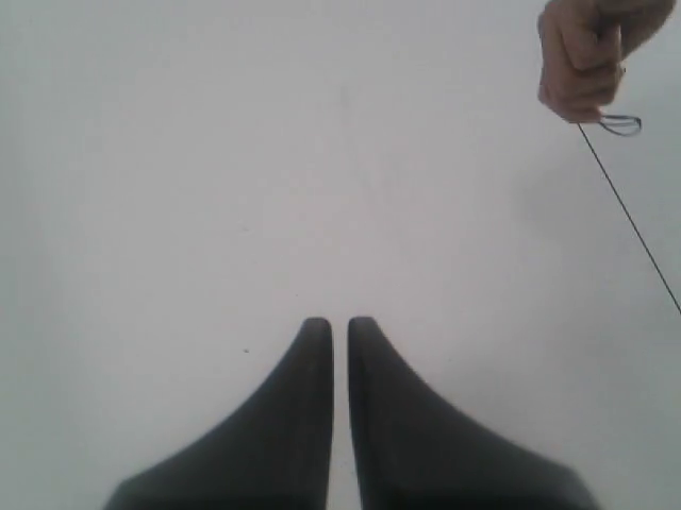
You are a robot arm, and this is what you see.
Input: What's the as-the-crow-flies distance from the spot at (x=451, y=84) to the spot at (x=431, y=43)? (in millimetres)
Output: 46 millimetres
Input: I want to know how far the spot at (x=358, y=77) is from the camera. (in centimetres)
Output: 45 centimetres
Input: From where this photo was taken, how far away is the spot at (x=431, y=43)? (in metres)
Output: 0.47 metres
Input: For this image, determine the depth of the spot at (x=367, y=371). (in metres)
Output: 0.09 metres
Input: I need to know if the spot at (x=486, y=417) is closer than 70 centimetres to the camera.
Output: Yes
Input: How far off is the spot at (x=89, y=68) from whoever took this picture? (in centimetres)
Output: 44 centimetres
